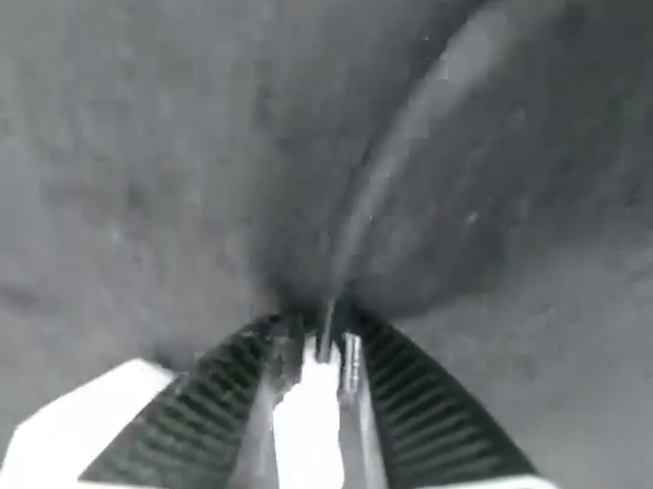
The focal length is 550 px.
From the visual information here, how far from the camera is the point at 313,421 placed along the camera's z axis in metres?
0.133

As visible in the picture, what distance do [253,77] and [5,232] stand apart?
0.176ft

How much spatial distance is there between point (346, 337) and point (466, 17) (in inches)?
2.73

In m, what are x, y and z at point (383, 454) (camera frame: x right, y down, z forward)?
(0.009, 0.033, 0.088)

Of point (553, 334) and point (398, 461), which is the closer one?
point (398, 461)

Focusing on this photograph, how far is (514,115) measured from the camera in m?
0.088

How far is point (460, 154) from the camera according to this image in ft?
0.306

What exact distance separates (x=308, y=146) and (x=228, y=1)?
0.083 ft

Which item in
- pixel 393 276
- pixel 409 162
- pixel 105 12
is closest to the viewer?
pixel 105 12

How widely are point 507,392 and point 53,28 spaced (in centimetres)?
13.8

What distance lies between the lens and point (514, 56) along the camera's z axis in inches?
3.18

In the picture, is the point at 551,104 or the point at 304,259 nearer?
the point at 551,104

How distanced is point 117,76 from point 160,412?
55mm

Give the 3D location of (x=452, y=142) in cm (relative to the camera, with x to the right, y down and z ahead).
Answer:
(2.1, -1.7, 9.1)

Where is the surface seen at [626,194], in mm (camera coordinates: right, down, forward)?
(56, -9, 102)

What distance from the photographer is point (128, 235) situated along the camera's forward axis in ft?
0.336

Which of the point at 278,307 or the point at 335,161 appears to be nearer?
the point at 335,161

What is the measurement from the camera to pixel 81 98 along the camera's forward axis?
8.2 centimetres

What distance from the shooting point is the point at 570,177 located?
0.323 ft

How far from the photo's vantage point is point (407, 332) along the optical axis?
13.1 centimetres

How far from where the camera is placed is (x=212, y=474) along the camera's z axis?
84mm

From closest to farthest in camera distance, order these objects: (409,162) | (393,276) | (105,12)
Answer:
(105,12) → (409,162) → (393,276)

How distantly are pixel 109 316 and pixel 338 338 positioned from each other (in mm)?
49
